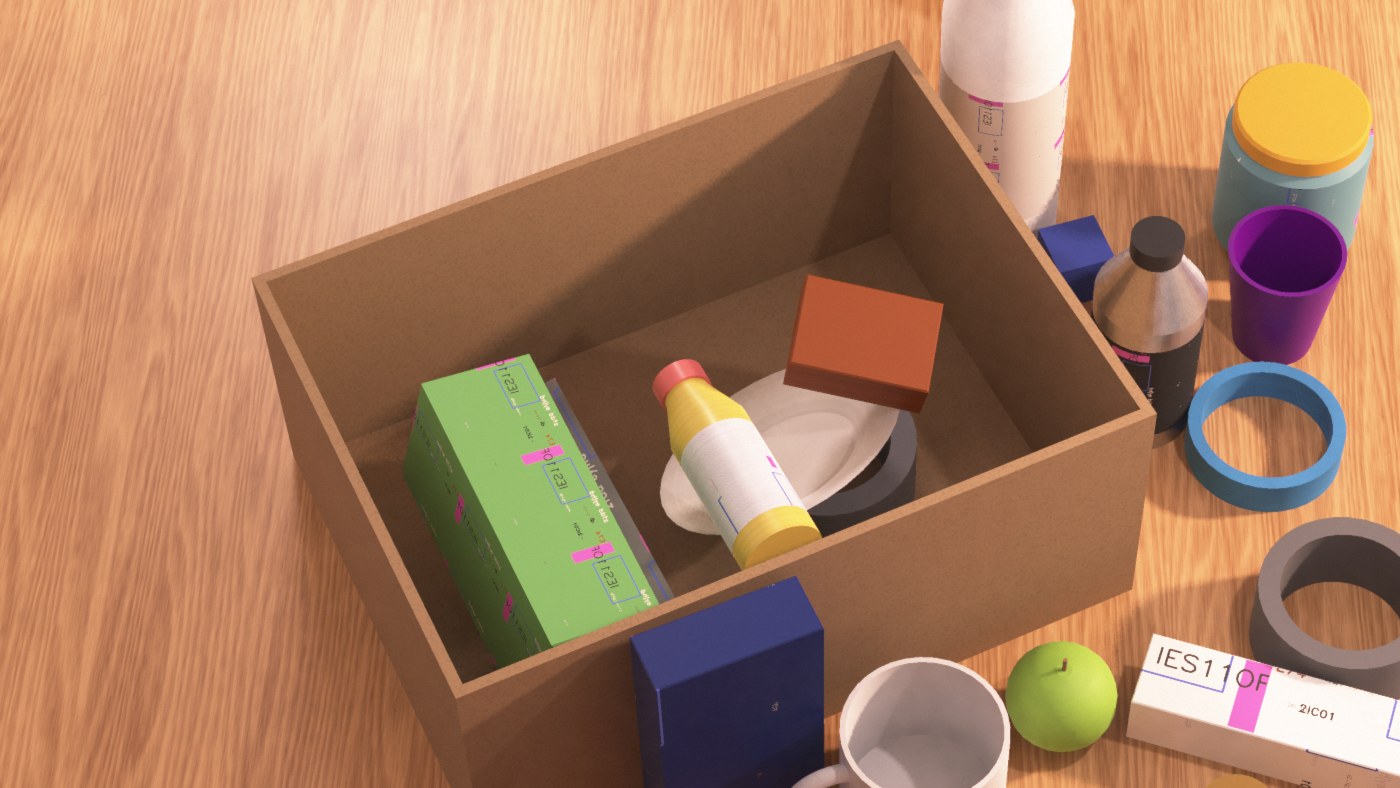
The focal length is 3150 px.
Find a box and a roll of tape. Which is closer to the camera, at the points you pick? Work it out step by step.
Box: at (518, 512), depth: about 164.7 cm
Roll of tape: at (1275, 387), depth: about 186.8 cm
Compare the depths: 164.7 < 186.8
Closer to the camera: box
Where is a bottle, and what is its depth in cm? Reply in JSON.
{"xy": [1155, 319], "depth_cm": 176.5}
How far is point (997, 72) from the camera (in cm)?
180.4
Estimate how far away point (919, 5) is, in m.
2.077
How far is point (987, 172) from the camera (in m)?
1.766
